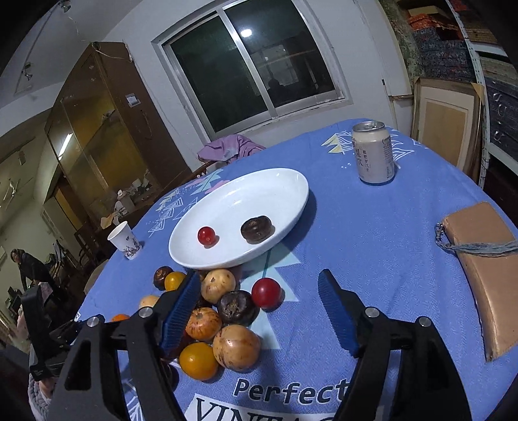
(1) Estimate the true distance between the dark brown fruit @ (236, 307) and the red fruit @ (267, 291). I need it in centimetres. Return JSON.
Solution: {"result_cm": 3.7}
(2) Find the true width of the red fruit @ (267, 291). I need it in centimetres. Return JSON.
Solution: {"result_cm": 3.0}
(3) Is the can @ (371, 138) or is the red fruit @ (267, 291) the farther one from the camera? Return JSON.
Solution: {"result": "can"}
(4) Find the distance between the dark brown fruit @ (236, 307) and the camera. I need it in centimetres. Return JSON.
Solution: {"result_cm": 18.8}
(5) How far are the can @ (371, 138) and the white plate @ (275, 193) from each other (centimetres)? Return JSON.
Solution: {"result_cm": 19.7}
